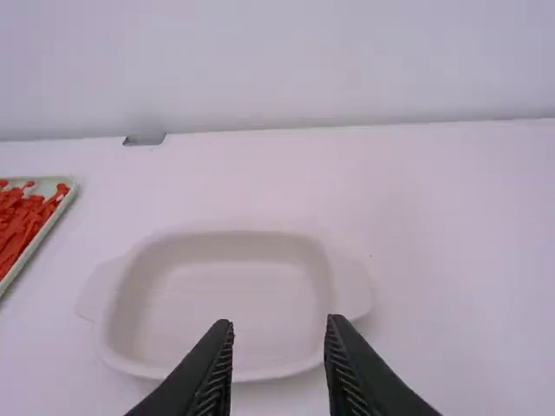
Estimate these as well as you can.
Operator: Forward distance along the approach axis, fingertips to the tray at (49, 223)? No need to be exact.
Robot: 11 inches
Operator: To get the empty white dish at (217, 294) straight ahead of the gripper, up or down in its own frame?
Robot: down
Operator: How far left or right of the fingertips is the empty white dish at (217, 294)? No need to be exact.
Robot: left 2 inches
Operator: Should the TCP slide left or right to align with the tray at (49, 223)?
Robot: left
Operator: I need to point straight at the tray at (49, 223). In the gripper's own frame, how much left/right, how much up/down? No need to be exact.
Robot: left 11 inches, down 4 inches
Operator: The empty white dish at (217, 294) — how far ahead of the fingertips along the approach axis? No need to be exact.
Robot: 7 inches
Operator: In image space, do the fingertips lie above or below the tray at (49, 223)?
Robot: below
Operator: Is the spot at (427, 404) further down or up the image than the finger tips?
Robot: down
